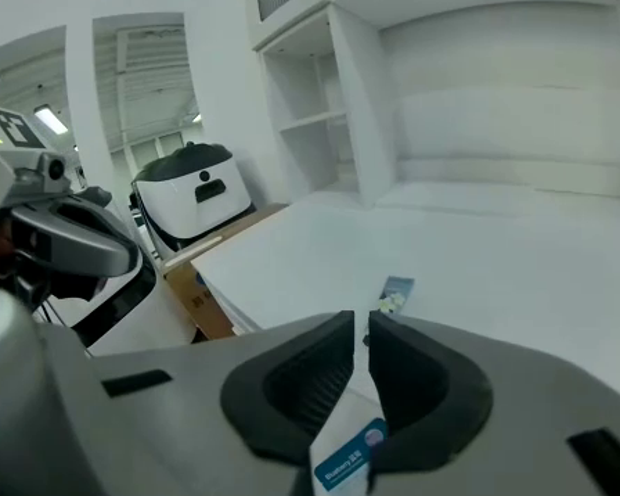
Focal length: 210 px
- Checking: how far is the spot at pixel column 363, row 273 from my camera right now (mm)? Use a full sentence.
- The estimated depth of the spot at pixel column 363, row 273 from the camera is 316 mm.
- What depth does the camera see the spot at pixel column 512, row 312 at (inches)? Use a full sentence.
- The spot at pixel column 512, row 312 is at a depth of 6.7 in.
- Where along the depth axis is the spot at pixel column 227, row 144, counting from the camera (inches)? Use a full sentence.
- The distance from the camera to the spot at pixel column 227, row 144 is 53.2 in.
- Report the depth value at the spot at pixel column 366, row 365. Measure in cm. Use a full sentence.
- The spot at pixel column 366, row 365 lies at roughly 19.9 cm from the camera.
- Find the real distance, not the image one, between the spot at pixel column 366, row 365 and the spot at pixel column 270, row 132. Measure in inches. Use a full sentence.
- The spot at pixel column 270, row 132 lies at a distance from the spot at pixel column 366, row 365 of about 42.5 in.
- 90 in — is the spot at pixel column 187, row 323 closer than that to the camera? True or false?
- true
